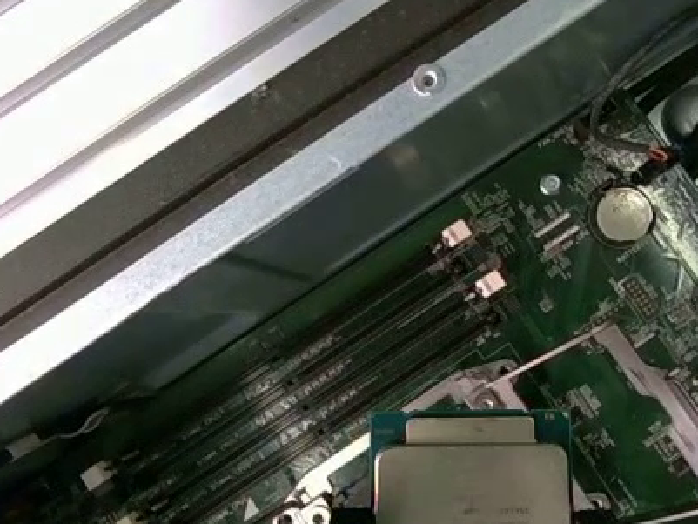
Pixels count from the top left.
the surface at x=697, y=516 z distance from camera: 0.23 m
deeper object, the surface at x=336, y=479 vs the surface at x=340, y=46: The surface at x=336, y=479
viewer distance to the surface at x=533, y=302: 0.24 m
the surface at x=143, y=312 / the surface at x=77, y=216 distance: 0.02 m
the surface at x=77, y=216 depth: 0.11 m
